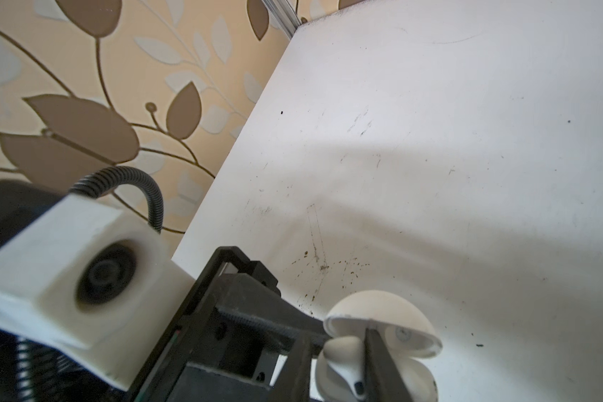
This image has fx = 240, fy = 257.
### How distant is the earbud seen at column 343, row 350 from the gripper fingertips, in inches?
About 0.2 inches.

